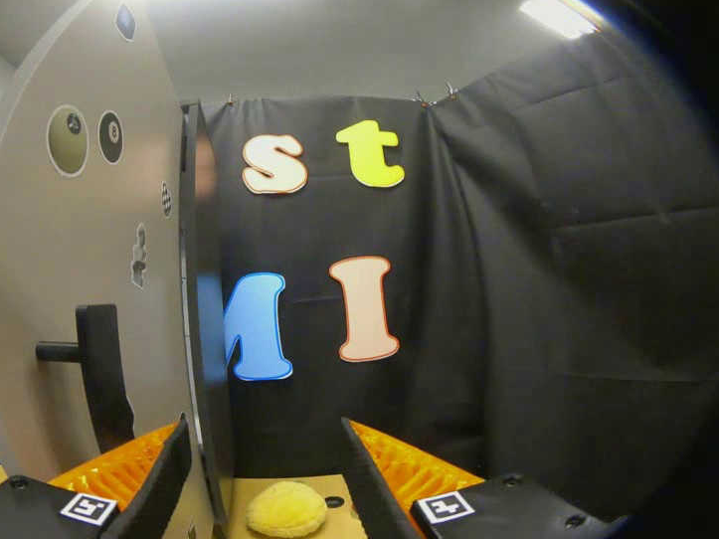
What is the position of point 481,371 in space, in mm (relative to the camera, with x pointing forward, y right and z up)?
(789, 341, -291)

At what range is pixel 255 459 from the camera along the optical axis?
695mm

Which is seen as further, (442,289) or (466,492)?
(442,289)

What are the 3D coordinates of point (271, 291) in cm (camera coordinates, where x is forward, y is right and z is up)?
(77.5, -21.3, -6.2)

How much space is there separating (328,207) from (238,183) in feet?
0.819

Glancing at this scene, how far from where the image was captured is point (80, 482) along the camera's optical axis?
53 millimetres

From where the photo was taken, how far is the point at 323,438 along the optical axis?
2.466 feet

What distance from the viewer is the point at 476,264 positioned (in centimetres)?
83.6

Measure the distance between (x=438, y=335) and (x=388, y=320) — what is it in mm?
141

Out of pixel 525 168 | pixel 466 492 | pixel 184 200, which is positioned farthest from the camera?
pixel 525 168

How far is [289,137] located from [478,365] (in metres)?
0.876

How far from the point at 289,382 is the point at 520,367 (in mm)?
593

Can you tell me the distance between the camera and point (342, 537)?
1.378 feet

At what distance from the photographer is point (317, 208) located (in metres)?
0.837

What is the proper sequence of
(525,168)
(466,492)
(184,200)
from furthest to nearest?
(525,168) > (184,200) > (466,492)

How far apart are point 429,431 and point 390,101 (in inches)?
44.34

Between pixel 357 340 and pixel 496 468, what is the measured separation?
1.908 ft

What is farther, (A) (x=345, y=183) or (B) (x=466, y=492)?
(A) (x=345, y=183)

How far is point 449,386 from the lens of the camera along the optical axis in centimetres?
80.2

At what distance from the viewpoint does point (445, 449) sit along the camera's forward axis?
2.539 ft

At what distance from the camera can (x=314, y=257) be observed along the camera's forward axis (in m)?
0.816

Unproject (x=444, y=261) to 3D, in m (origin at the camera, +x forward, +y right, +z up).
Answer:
(0.855, 0.228, 0.029)
